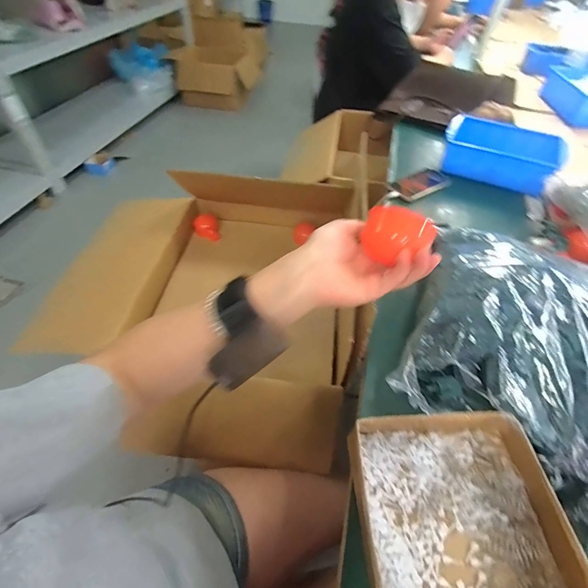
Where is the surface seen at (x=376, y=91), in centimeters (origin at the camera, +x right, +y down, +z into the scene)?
(30.8, -75.8, 124.2)

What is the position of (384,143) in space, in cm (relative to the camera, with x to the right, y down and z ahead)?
(28.6, -47.7, 105.5)

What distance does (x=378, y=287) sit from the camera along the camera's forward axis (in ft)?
0.956

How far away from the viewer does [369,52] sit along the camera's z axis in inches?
45.31

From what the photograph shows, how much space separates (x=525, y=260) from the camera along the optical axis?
1.535 ft

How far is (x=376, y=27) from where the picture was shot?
1.084 m

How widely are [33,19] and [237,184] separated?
1.924 meters

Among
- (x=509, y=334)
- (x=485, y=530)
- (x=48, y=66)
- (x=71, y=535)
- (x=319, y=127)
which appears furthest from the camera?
(x=48, y=66)

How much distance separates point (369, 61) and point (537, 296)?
3.651ft

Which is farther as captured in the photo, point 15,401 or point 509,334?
point 509,334

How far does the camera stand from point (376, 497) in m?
0.348

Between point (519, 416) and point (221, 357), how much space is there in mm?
337

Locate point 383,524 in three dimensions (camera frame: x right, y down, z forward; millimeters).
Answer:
(89, 230, 331)

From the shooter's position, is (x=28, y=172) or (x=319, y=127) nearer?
(x=319, y=127)

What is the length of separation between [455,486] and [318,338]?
0.301 metres

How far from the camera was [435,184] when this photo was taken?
0.766 metres

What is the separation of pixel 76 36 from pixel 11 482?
2.462 metres

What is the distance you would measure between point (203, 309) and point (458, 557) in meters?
0.345

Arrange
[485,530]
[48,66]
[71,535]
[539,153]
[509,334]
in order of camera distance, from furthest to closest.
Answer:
[48,66] > [539,153] > [509,334] > [485,530] > [71,535]

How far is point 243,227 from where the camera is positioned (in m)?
0.922

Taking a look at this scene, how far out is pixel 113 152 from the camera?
2092mm

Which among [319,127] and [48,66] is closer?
[319,127]

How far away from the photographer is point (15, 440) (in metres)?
0.205
